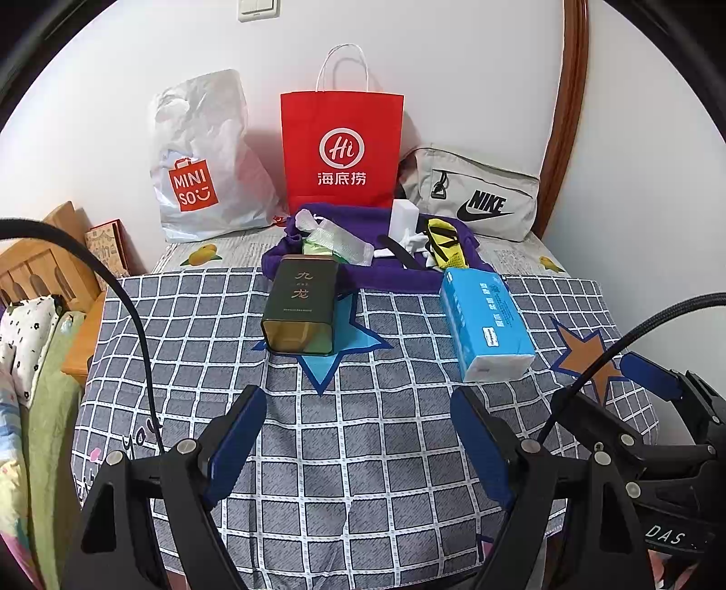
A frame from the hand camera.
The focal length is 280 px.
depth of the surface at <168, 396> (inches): 10.5
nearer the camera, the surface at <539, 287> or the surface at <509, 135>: surface at <539, 287>
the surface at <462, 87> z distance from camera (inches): 18.2
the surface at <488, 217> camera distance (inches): 21.1
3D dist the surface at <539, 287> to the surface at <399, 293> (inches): 11.0
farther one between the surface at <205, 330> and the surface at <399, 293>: surface at <399, 293>
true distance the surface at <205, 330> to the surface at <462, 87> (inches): 29.0
